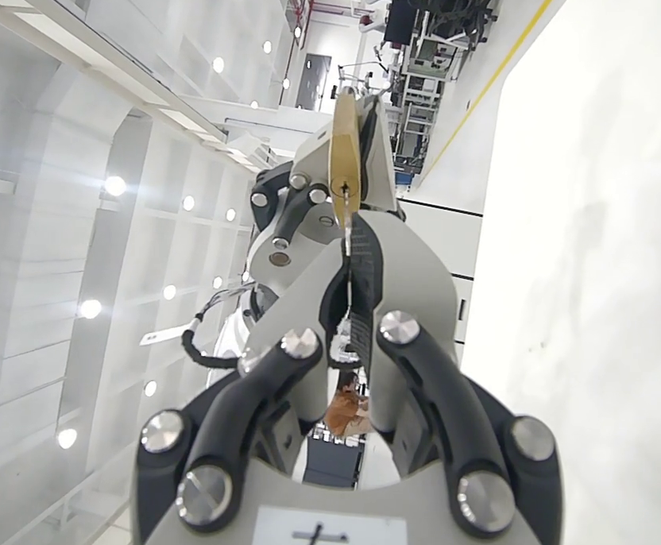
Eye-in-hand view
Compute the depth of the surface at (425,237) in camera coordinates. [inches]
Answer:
approx. 80.3 inches
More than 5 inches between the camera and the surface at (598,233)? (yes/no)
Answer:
yes
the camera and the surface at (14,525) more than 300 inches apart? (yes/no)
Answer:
no
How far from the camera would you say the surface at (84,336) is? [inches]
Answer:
approx. 178.6 inches
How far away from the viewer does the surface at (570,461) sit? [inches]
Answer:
approx. 10.3 inches
